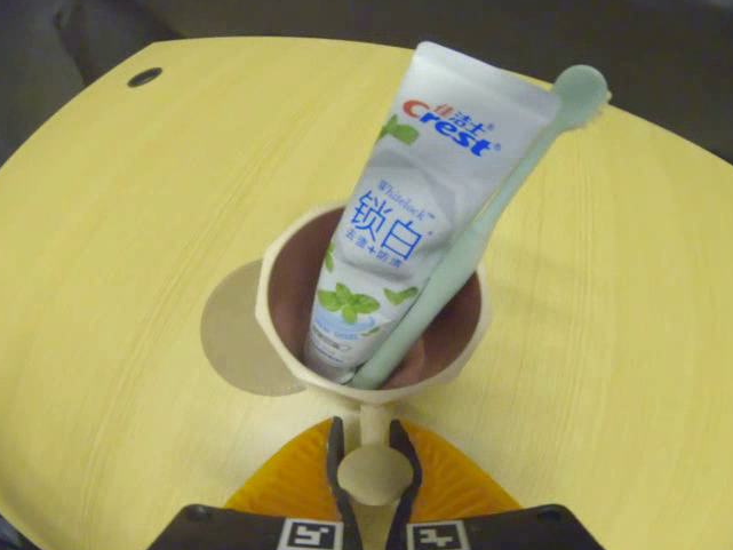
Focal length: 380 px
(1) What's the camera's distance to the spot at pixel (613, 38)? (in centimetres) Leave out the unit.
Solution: 24.6
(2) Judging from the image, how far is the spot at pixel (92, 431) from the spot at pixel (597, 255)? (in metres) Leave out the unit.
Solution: 0.396
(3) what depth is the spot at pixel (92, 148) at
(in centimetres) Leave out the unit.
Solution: 32.3
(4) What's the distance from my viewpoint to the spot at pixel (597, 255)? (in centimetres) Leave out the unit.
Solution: 24.2
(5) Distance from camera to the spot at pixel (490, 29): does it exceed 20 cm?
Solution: Yes.
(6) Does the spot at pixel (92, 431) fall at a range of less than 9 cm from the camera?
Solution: No.
